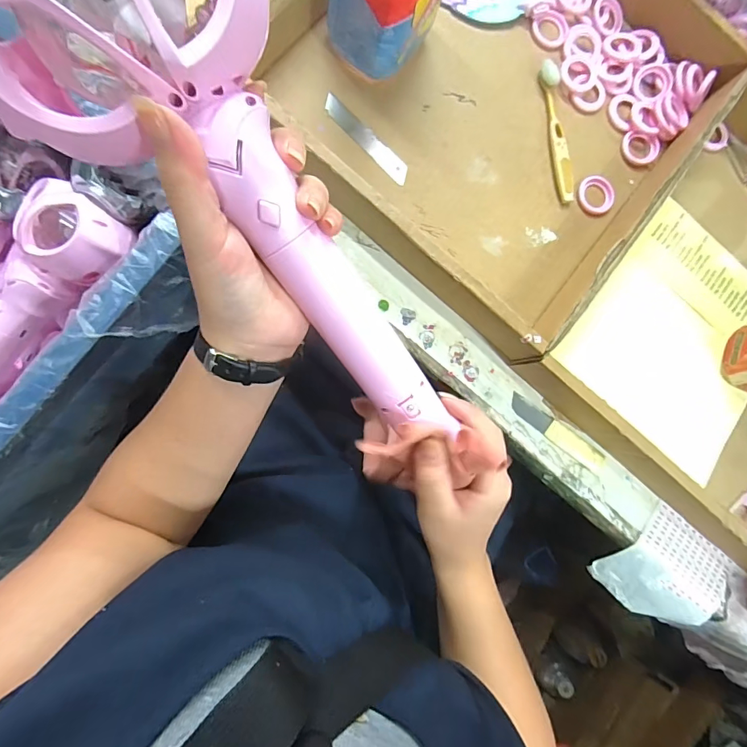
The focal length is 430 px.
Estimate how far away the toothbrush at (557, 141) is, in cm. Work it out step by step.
Opposite edges: (547, 59), (565, 205)
Physical span parallel to the image plane ≈ 14.3 cm
Span in pixels = √((565 − 547)² + (205 − 59)²) = 147 px
Distance from the camera = focal length × physical span / span in pixels = 430 × 14.3 / 147 = 41.8 cm
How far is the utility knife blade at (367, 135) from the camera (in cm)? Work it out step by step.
Opposite edges: (326, 98), (405, 179)
Physical span parallel to the image plane ≈ 10.3 cm
Span in pixels = √((405 − 326)² + (179 − 98)²) = 113 px
Distance from the camera = focal length × physical span / span in pixels = 430 × 10.3 / 113 = 39.2 cm
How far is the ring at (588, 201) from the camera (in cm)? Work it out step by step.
Opposite edges: (596, 175), (596, 217)
Physical span parallel to the image plane ≈ 4.2 cm
Span in pixels = 217 − 175 = 42 px
Distance from the camera = focal length × physical span / span in pixels = 430 × 4.2 / 42 = 43.0 cm
